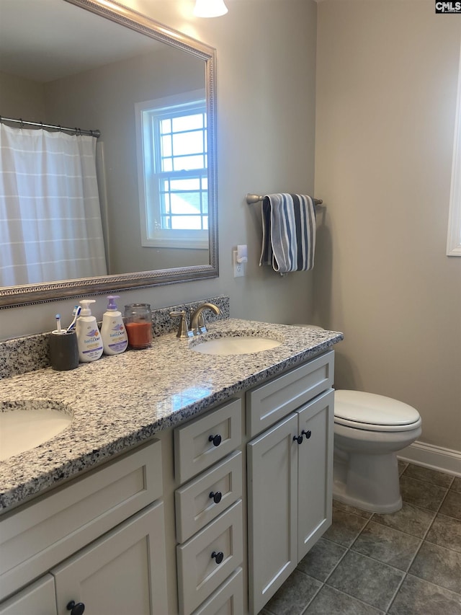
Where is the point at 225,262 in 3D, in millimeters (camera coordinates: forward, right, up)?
(2070, -21, 199)

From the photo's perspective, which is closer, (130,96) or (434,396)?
(130,96)

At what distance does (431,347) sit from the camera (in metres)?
2.42

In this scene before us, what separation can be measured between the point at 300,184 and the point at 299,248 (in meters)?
0.42

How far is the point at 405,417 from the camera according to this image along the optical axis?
2.07m

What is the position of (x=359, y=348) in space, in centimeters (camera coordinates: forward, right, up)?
(268, 74, -24)

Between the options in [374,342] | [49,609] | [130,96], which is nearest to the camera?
[49,609]

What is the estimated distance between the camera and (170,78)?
5.69 ft

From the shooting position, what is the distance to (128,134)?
161 centimetres

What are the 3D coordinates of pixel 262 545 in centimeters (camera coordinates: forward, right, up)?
(143, 10, -73)

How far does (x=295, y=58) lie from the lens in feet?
7.78

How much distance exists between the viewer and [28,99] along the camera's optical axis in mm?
1298

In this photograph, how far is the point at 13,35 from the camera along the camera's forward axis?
4.11 ft

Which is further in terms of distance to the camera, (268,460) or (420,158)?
(420,158)

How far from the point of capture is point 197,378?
126 centimetres

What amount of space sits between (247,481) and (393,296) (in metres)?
1.53

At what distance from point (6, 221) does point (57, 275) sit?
0.21 metres

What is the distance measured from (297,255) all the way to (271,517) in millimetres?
1292

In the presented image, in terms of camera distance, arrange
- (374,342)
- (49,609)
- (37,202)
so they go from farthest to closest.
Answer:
(374,342)
(37,202)
(49,609)

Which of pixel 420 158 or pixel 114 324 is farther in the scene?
pixel 420 158

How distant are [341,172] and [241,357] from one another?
1558 mm

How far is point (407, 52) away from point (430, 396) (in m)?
1.73

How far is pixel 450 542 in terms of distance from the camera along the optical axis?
6.26 feet
